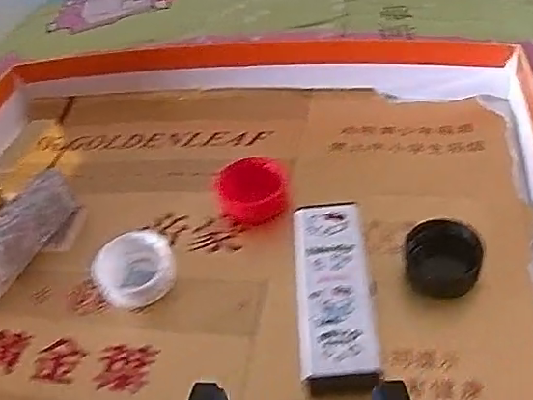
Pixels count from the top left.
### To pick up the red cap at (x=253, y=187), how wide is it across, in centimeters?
3 centimeters or so.

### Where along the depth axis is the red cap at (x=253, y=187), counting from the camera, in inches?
I'd estimate 10 inches.

